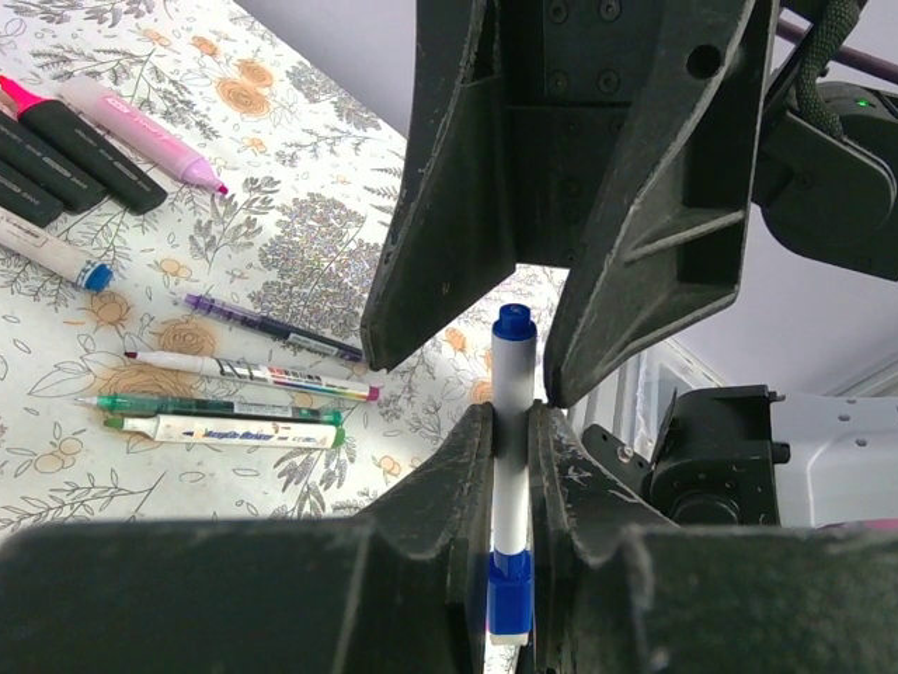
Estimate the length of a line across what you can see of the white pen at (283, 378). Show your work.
Physical span ≈ 13.0 cm
Opposite edges: (127, 352), (377, 394)
Span in the image = √((377 − 127)² + (394 − 352)²) = 254 px
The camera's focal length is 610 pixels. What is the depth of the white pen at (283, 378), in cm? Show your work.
Depth = focal length × physical span ÷ span in the image = 610 × 13.0 ÷ 254 = 31.2 cm
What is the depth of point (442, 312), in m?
0.16
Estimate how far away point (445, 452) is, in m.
0.11
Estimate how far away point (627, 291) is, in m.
0.14
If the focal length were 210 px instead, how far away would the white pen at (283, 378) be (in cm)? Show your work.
Depth = focal length × physical span ÷ span in the image = 210 × 13.0 ÷ 254 = 10.7 cm
